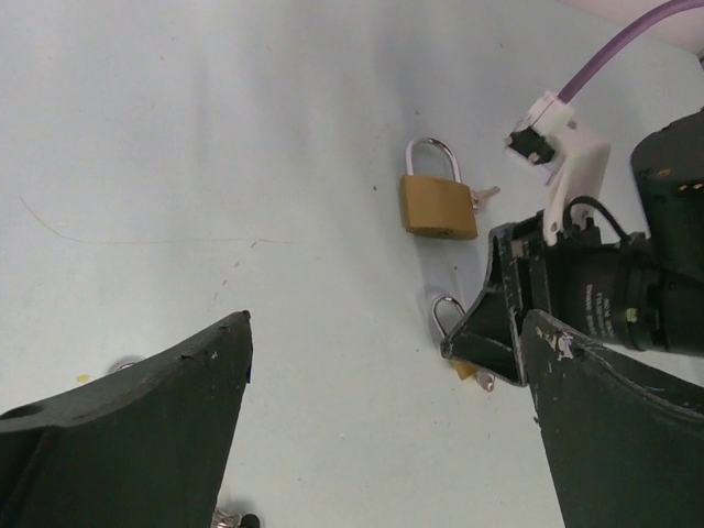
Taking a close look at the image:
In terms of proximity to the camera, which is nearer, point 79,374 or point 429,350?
point 79,374

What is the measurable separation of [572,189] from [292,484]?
0.790 ft

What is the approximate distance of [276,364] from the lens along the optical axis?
1.039 feet

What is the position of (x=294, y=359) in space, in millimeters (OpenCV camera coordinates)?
(-38, 64, 322)

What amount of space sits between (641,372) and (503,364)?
8.94 inches

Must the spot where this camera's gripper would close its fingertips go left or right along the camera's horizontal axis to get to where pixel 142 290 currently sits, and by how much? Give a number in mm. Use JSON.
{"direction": "left", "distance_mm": 141}

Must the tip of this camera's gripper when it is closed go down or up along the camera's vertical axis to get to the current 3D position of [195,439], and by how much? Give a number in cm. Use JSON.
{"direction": "down", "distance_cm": 2.0}

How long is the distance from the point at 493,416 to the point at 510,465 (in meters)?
0.038

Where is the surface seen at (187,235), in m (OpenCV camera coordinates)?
(-0.110, -0.019, 0.329)

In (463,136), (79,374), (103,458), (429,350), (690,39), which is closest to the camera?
(103,458)

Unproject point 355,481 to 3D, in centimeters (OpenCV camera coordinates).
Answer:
(0.3, 14.1, 30.6)

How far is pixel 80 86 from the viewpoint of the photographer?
34.2 centimetres

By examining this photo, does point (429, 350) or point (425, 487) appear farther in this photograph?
point (429, 350)

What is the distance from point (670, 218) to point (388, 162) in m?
0.262

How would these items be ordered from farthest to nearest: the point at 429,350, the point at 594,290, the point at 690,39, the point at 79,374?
the point at 690,39 > the point at 429,350 > the point at 79,374 > the point at 594,290

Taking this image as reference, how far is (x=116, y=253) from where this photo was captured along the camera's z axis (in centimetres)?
30.9

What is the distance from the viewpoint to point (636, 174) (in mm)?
183

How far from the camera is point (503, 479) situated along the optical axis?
342 mm

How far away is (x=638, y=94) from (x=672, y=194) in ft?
1.853

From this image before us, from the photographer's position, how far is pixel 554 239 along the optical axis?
0.254m

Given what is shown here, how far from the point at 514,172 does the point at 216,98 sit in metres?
0.288

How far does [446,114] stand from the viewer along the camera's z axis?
18.26 inches

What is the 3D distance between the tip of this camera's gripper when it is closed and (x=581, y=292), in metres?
0.154

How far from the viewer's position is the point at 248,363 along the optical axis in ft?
0.491

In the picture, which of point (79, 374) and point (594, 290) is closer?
point (594, 290)

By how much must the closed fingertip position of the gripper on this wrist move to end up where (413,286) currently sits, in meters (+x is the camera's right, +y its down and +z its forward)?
(0.039, -0.001, 0.228)

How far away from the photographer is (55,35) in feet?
1.147
